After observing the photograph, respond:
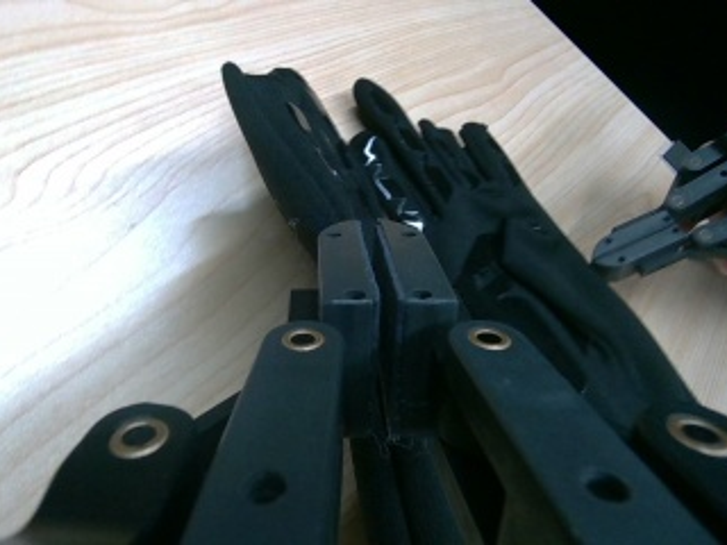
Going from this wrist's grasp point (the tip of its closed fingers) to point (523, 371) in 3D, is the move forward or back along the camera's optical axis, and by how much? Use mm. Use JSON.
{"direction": "back", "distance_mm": 39}

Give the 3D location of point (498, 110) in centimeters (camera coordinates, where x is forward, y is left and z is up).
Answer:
(31.3, -8.4, 10.1)

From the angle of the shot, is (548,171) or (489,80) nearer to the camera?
(548,171)

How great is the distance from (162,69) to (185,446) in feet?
0.622

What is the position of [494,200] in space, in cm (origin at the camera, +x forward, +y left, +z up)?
(24.0, -6.2, 3.4)

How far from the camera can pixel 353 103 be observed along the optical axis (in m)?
0.248

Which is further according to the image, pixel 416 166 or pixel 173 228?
pixel 416 166

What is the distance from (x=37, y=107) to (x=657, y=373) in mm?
271

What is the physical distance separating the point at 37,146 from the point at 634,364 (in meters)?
0.251

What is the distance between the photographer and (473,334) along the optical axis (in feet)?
0.257

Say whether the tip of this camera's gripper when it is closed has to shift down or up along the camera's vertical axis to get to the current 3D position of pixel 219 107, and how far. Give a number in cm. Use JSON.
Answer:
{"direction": "up", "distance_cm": 6.5}

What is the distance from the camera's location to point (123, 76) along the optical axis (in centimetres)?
19.0

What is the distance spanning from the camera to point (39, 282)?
139mm

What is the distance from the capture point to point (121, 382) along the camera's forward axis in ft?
0.450

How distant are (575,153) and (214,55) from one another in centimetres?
23.6

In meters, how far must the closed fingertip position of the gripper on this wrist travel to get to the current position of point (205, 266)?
0.079

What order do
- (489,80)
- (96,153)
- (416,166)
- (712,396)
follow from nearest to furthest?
(96,153), (416,166), (712,396), (489,80)

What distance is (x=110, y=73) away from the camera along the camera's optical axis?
18.7cm

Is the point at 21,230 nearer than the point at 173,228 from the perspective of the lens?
Yes

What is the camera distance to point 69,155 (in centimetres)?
16.3

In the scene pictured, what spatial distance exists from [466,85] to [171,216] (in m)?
0.215

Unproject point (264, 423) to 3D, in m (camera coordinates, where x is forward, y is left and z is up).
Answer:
(0.059, 0.012, -0.018)

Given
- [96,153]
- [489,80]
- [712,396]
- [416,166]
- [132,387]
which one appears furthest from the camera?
[489,80]

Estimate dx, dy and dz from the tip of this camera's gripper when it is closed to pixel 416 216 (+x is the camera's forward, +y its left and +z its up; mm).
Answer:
(109, -25, 20)

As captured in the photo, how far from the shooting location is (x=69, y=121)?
169 mm

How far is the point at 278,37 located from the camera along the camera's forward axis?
0.246 meters
